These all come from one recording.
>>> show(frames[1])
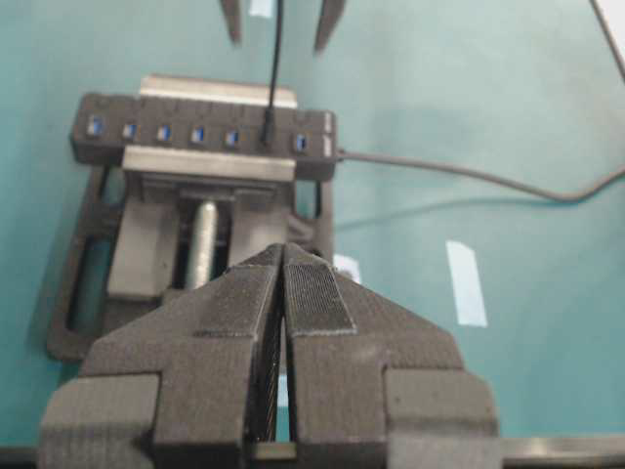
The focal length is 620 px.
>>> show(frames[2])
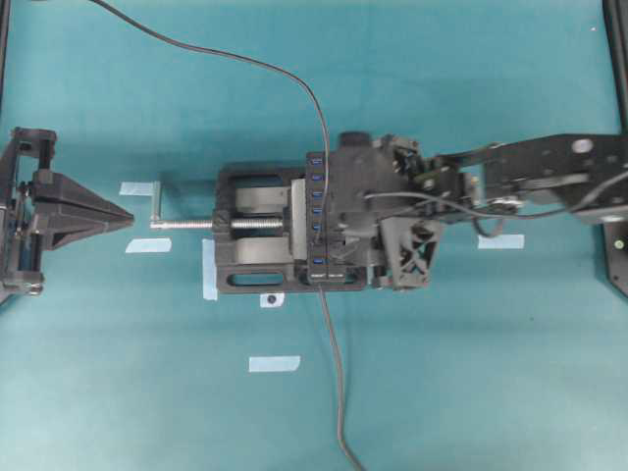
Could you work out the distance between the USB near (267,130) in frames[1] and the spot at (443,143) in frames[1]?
Around 0.16m

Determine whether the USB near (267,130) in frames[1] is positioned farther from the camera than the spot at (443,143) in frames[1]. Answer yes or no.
No

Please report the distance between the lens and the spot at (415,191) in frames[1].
Around 0.43m

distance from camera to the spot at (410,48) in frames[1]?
Around 0.53m

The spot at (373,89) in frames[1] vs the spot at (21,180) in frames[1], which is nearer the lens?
The spot at (21,180) in frames[1]

